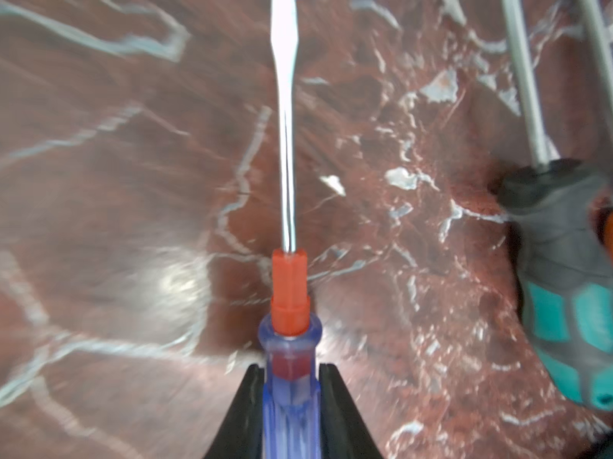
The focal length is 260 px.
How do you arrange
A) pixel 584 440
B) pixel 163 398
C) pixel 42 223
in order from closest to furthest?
pixel 42 223
pixel 163 398
pixel 584 440

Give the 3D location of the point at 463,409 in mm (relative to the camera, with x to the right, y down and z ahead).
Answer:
(78, 84, 134)

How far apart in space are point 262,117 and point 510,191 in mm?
95

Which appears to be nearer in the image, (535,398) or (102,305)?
(102,305)

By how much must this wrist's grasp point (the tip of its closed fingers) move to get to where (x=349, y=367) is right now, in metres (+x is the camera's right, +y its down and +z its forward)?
(0.025, 0.007, 0.020)

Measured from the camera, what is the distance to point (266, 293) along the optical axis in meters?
0.100

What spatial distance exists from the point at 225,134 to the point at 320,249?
0.169 feet

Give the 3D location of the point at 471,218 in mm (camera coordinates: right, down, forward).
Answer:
(66, -4, 109)

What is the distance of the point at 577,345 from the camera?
10.4 centimetres

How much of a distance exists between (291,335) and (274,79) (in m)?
0.077

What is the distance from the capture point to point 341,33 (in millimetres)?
84

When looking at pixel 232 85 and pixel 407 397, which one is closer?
pixel 232 85

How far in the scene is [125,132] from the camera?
0.079 m

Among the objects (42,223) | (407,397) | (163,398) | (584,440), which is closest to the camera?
(42,223)

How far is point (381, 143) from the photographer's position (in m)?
0.095

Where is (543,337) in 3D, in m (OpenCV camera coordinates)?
(0.096, 0.041, 0.112)

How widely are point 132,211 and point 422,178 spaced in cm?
10.5

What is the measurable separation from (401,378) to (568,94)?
12.6 cm

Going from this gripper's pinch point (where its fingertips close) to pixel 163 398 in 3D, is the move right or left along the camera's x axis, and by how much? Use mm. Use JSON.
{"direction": "left", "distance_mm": 53}

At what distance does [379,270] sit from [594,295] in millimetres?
71

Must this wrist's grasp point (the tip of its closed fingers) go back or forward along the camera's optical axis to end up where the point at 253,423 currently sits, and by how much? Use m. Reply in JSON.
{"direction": "back", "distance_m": 0.027}

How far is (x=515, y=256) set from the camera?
0.117 meters

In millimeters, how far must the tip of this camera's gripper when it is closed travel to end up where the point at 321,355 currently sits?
20

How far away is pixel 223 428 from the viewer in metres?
0.063

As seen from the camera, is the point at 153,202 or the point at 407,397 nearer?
the point at 153,202

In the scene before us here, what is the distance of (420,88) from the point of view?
0.093m

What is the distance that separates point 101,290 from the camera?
8.9 cm
